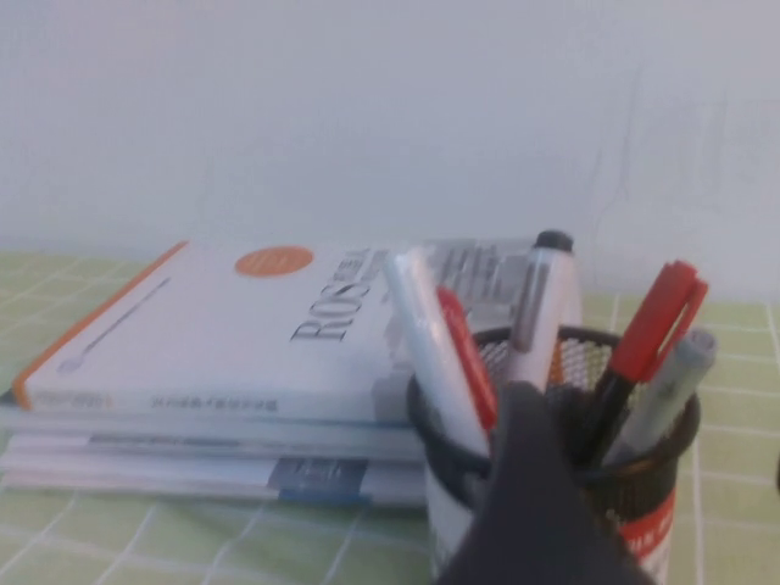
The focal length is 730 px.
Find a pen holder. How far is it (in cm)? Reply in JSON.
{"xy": [627, 499], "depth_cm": 21.5}
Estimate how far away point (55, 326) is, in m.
0.565
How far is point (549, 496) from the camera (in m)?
0.080
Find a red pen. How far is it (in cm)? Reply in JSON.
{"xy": [478, 377], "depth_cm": 24.7}
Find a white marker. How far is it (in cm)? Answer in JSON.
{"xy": [440, 374], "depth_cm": 23.9}
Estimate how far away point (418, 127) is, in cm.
55.3
